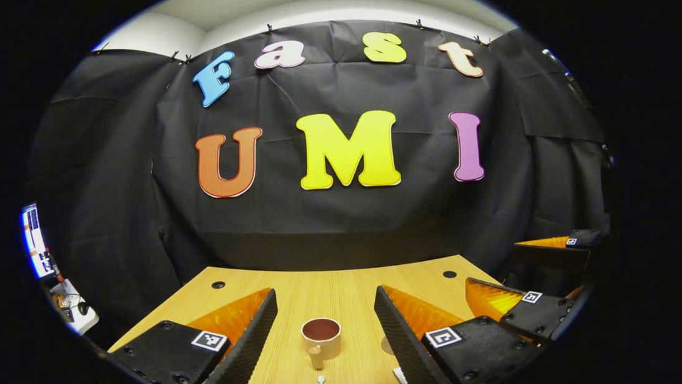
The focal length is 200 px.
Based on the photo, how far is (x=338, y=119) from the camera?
0.65m

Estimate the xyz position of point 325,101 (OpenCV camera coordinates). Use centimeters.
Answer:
(-5.0, -36.6, 64.6)

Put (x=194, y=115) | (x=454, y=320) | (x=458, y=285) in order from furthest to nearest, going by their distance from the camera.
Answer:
(x=194, y=115)
(x=458, y=285)
(x=454, y=320)

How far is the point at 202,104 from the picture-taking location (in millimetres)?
635

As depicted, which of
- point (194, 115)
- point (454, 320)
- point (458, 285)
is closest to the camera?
point (454, 320)

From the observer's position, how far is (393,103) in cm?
65.2

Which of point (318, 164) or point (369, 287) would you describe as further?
point (318, 164)

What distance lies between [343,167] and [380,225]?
0.813 feet

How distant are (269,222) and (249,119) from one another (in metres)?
0.44

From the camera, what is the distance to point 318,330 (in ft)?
0.92

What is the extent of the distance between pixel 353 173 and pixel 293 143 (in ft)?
0.78

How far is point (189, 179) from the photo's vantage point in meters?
0.61

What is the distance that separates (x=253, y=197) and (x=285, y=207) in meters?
0.12

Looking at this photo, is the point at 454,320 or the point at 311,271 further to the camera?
the point at 311,271

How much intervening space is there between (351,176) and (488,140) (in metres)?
0.62

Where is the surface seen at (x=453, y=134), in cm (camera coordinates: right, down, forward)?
(43.0, -25.4, 64.9)

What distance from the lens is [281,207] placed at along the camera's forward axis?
2.108 feet

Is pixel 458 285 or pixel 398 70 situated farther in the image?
pixel 398 70

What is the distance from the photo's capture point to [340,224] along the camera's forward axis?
2.110 ft

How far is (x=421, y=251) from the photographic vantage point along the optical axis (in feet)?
2.17

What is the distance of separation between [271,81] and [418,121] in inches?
23.03

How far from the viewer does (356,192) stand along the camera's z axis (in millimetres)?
649

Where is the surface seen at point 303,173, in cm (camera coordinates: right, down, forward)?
(-12.4, -7.2, 65.2)
